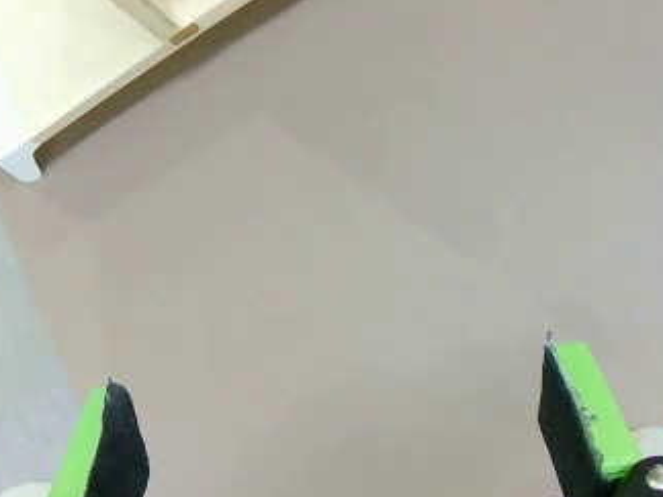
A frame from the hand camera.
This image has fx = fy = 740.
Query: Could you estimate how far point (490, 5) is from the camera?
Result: 49.9 centimeters
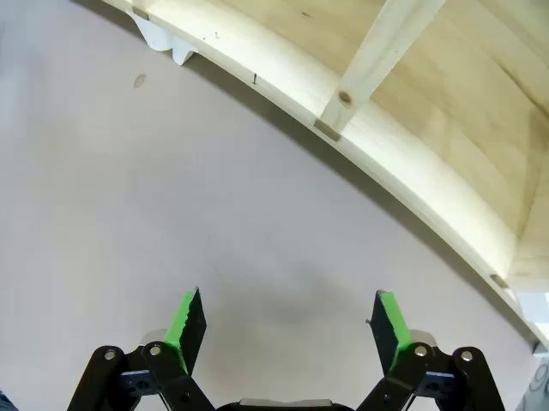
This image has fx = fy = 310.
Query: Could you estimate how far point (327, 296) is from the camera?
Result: 25.5 centimeters
